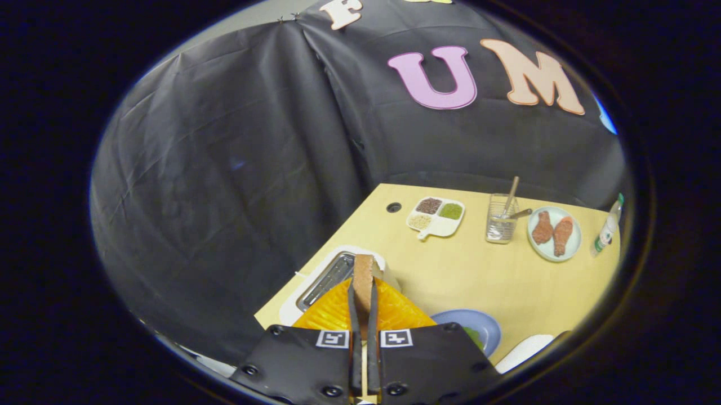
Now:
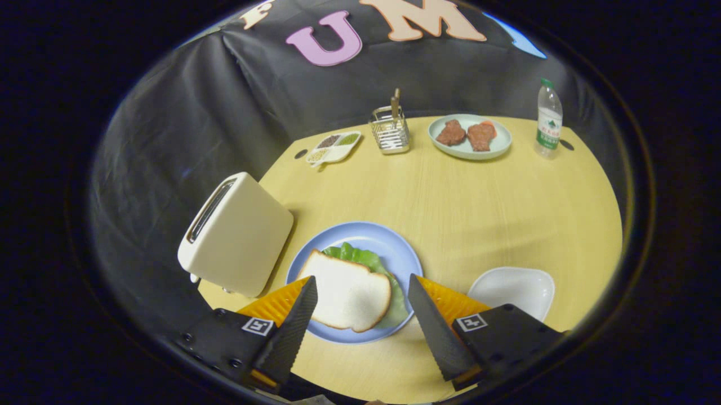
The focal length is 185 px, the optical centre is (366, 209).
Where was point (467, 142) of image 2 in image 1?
[552, 241]
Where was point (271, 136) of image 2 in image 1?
[356, 172]
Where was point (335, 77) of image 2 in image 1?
[439, 124]
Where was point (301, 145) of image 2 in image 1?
[391, 194]
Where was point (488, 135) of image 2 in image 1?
[566, 236]
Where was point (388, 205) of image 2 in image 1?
[488, 297]
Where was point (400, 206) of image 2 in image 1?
[496, 300]
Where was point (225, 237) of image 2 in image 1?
hidden
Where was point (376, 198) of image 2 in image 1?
[479, 289]
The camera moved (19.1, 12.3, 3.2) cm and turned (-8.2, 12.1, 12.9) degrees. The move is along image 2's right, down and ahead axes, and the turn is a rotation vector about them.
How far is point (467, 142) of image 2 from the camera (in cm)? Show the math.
Match in image 1: (552, 241)
Lens distortion: too large to triangulate
Estimated depth ≈ 36.4 cm
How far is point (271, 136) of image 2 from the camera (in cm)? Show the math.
Match in image 1: (356, 172)
Lens distortion: too large to triangulate
Estimated depth ≈ 81.2 cm
